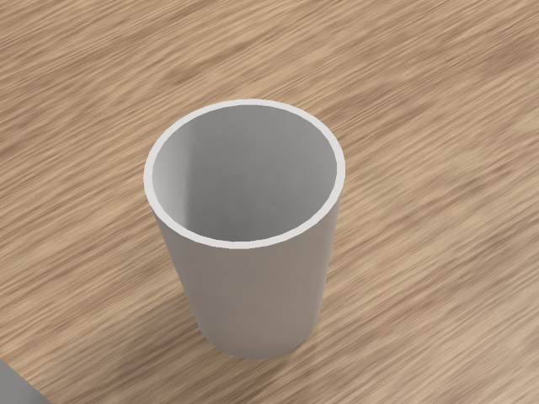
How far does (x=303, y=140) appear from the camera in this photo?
0.49m

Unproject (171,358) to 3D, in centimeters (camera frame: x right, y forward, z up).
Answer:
(-3.8, 51.5, -6.1)

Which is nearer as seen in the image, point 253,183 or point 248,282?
point 248,282

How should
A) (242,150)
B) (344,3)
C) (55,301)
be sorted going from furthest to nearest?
1. (344,3)
2. (55,301)
3. (242,150)

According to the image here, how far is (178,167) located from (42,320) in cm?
9.1

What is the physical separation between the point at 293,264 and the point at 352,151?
130 millimetres

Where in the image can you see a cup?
(248, 198)

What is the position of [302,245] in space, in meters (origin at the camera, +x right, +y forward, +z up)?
(0.011, 0.455, -0.015)

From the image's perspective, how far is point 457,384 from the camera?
0.50 meters

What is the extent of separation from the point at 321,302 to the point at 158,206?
0.09m

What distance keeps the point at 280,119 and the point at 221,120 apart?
0.86 inches

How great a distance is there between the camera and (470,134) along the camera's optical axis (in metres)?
0.58

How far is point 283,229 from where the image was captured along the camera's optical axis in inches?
20.72

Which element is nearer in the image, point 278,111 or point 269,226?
point 278,111

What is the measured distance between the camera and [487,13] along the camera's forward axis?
2.086 ft

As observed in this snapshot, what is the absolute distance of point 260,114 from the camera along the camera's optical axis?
19.36 inches

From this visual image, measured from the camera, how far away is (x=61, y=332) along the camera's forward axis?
526 mm

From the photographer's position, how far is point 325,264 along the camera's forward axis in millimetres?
487
